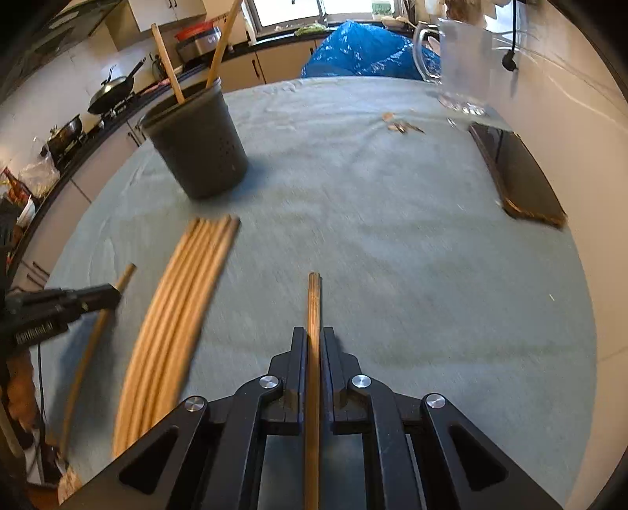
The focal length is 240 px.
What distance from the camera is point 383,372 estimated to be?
0.369 feet

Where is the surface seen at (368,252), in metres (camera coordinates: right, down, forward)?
(0.038, -0.012, 0.151)

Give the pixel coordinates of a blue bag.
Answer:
(364, 51)

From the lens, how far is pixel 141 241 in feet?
0.667

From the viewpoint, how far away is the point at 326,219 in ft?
0.558

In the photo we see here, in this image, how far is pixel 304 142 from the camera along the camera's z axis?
23.3 cm

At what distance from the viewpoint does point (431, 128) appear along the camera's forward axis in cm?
21.9

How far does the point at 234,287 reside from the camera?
0.508ft

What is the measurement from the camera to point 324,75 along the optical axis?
1.677ft

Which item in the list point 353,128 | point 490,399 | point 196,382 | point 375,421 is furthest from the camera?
point 353,128

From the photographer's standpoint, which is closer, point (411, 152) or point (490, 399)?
point (490, 399)

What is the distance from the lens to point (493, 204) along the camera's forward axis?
15.3 cm

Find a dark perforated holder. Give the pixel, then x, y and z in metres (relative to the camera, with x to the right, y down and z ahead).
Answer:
[200, 144], at (-0.090, -0.103, 0.163)

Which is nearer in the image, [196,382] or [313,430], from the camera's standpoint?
[313,430]

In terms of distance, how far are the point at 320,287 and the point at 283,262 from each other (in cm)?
3.2

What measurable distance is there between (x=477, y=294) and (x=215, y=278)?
6.76 inches

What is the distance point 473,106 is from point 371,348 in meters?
0.372

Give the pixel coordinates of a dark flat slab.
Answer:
(517,181)

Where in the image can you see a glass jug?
(463, 66)

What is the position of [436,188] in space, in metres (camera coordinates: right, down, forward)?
(0.104, -0.067, 0.170)

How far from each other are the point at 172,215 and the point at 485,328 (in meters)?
0.277
